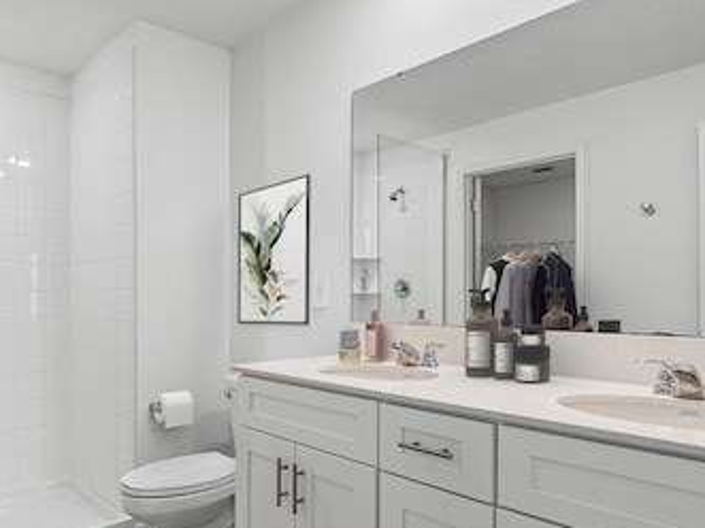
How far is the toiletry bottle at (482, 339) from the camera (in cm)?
164.6
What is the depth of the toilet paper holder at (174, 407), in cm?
261.9
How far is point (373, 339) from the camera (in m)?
2.129
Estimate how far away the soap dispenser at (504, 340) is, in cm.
158.8
